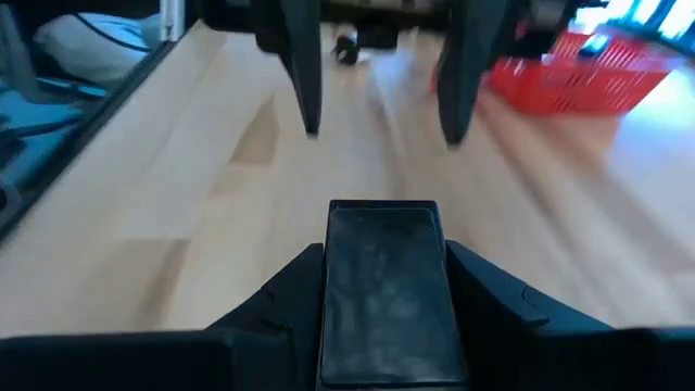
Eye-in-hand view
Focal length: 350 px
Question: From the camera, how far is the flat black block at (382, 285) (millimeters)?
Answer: ~85mm

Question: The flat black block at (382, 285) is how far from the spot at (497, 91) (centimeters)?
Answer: ~35.5cm

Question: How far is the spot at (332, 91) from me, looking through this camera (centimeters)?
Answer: ~35.6cm

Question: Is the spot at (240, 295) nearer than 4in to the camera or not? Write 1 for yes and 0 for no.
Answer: 0

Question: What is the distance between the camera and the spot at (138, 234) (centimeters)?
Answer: ~19.8cm

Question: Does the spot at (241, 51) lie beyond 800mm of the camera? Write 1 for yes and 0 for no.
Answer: 0

